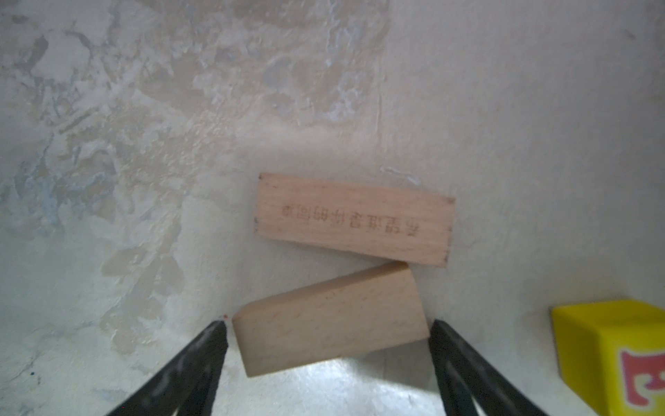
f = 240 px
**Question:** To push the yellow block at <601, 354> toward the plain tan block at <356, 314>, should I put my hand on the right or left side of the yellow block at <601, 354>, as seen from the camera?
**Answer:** right

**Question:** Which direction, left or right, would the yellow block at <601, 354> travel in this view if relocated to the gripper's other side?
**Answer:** left

